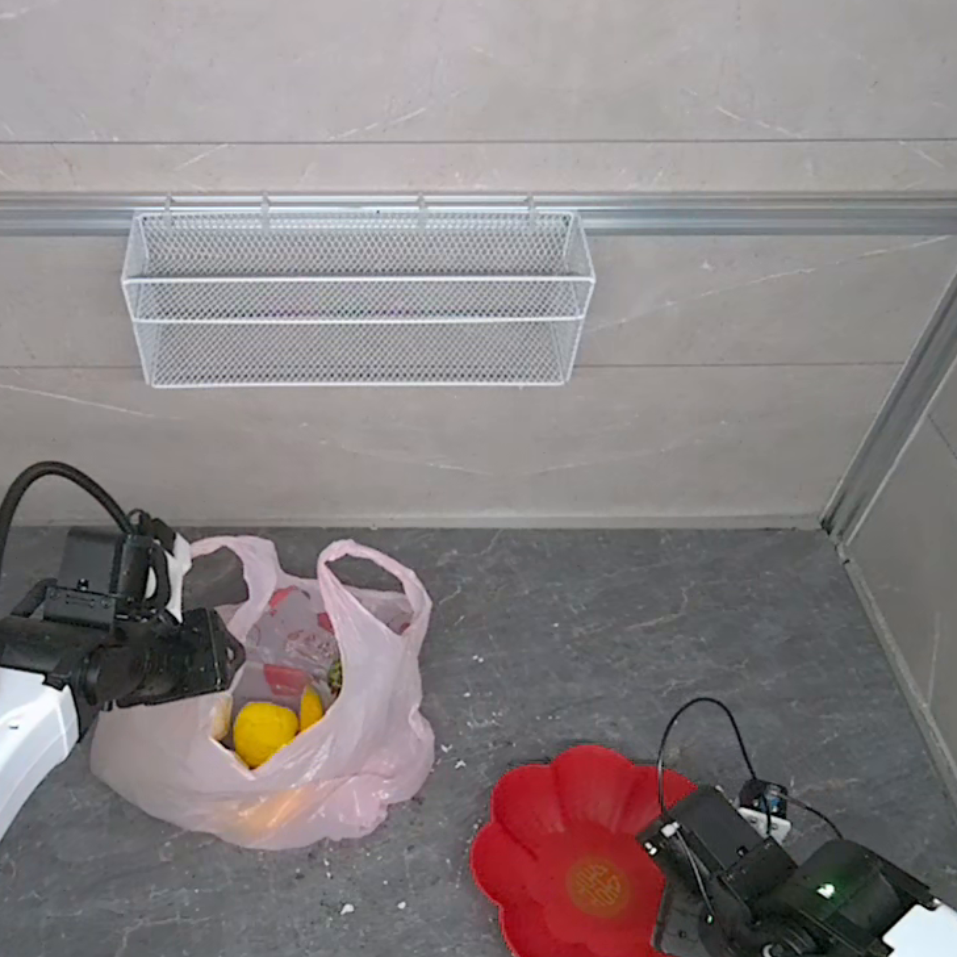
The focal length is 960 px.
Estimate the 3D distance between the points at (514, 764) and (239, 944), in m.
0.337
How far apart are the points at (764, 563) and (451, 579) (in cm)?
39.4
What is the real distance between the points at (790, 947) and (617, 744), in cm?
48.5
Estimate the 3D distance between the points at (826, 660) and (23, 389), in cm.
97.9
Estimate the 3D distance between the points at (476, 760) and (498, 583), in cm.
25.5
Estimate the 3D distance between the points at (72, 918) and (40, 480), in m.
0.456
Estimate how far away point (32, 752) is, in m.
0.551
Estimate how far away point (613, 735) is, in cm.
103.6
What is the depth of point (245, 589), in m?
0.911
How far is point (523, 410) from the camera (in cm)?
113.9
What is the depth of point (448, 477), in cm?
122.2
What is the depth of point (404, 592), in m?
0.972
